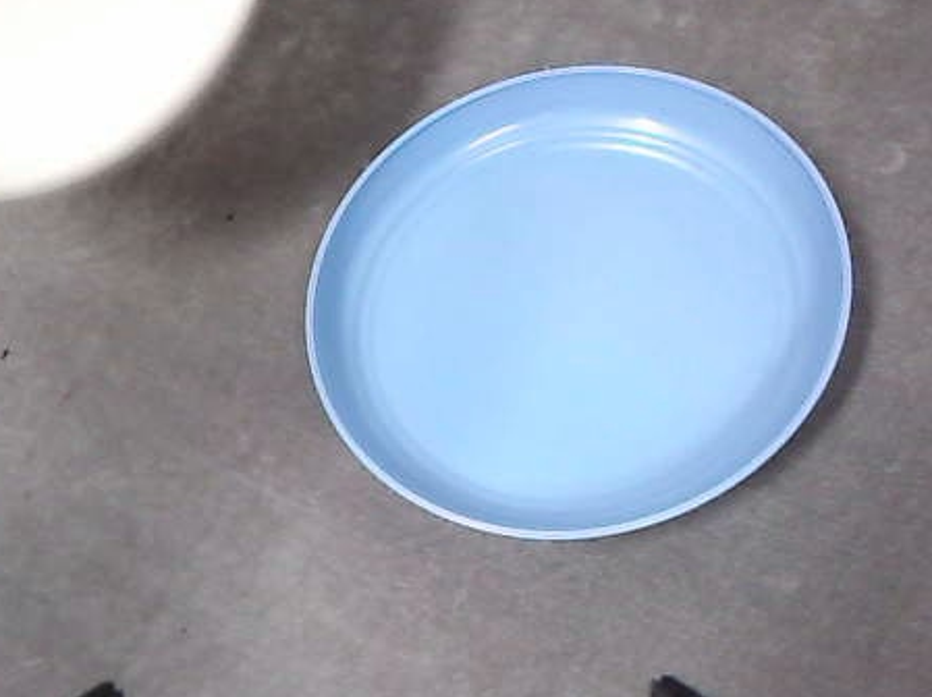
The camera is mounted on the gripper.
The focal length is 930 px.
Would a ruler show the blue plate at [578, 293] as wider than 0.41 meters?
No.
Which is farther from the spot the photo was taken from, the blue plate at [578, 293] or the white plate at [17, 75]?
The white plate.
